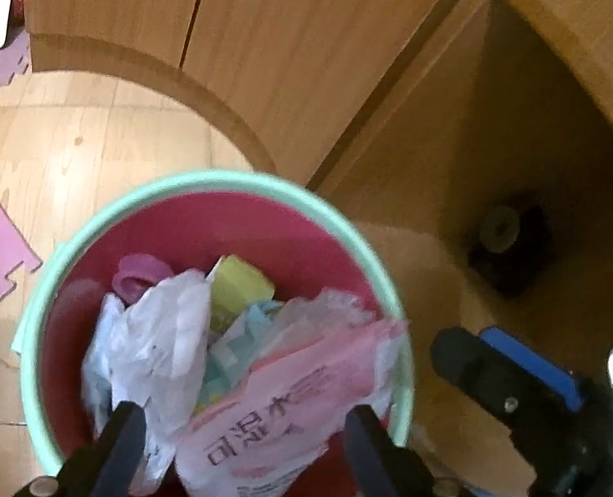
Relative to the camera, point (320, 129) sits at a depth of 38.9 centimetres.
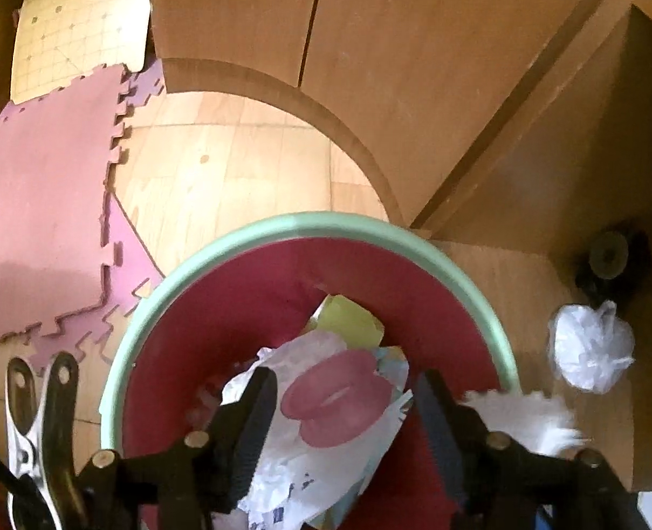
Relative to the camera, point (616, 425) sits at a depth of 29.9 centimetres.
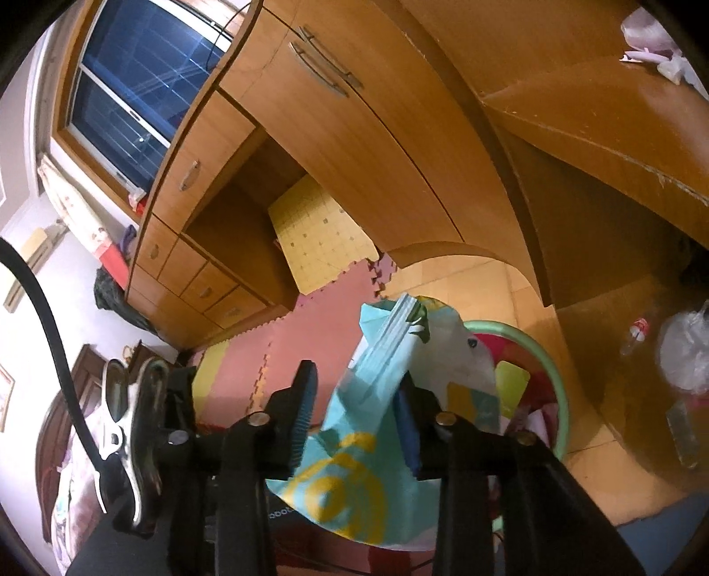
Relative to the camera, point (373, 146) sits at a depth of 49.4 centimetres.
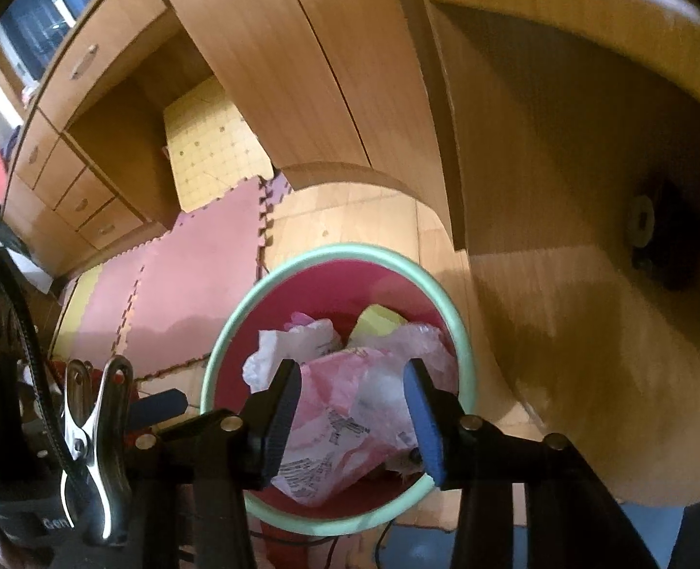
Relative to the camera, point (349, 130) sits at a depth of 50.9 centimetres.
